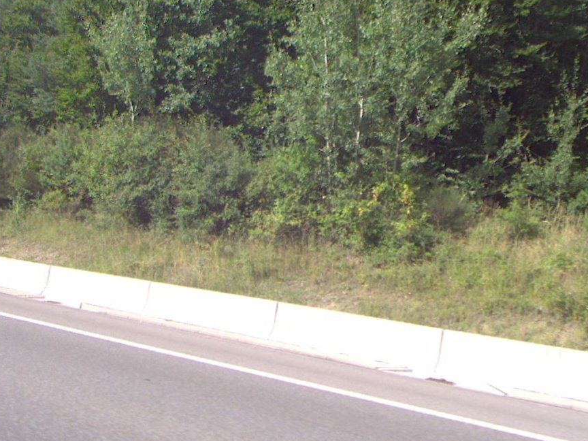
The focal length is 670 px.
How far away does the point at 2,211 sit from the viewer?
28.0 metres

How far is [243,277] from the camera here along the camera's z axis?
19359mm

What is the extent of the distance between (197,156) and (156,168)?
2195 millimetres

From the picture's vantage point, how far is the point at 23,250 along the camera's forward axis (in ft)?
80.2

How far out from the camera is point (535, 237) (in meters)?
18.1

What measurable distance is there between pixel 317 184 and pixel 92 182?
385 inches

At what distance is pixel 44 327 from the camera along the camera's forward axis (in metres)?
11.6

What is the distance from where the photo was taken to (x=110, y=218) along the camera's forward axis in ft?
80.0

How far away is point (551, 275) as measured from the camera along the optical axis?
16307 millimetres

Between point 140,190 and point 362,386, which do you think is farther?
point 140,190

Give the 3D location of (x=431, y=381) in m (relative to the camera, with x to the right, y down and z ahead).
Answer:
(2.33, 2.63, 11.35)

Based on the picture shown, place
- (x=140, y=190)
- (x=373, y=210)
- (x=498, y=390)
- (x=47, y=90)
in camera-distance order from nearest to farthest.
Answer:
(x=498, y=390)
(x=373, y=210)
(x=140, y=190)
(x=47, y=90)

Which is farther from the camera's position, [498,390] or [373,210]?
[373,210]

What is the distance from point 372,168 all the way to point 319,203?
12.8 ft

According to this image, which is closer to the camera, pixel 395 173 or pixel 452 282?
pixel 452 282

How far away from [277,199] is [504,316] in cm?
826

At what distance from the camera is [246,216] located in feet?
69.7

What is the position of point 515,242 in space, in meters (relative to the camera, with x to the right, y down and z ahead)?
(5.92, 0.59, 18.24)

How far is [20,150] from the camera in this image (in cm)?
2756

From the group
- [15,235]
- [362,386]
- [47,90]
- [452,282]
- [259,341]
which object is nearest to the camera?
[362,386]

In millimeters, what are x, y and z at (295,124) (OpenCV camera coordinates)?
(38, -2693, 19882)

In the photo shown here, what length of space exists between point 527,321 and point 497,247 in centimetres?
299

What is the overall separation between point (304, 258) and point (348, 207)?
1.96 m
